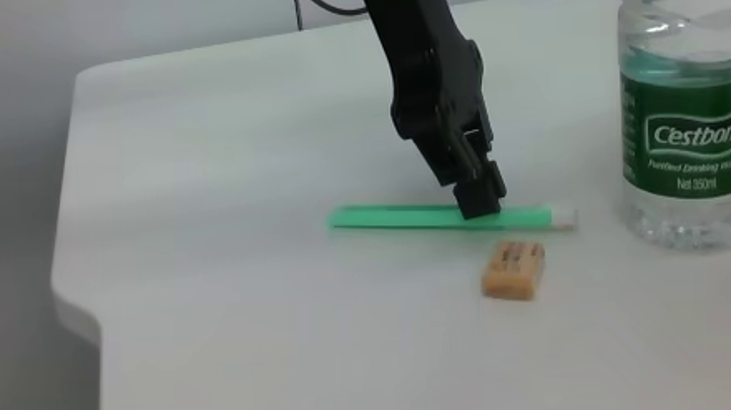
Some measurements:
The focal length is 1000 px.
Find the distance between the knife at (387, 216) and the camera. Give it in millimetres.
around 514 mm
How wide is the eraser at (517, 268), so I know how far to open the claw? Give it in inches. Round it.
around 1 in
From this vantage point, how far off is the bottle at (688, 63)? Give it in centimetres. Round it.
around 44 cm
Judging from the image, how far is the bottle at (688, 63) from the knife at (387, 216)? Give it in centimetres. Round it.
around 17 cm
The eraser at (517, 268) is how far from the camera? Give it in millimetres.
around 441 mm
